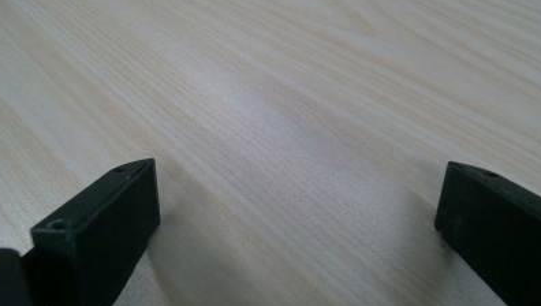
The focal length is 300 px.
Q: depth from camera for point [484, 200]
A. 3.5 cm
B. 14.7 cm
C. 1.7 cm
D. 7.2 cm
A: D
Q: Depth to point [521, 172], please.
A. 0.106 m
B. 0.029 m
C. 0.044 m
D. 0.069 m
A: A
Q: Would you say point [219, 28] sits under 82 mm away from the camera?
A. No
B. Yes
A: A
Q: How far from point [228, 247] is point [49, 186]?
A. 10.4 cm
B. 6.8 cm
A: B
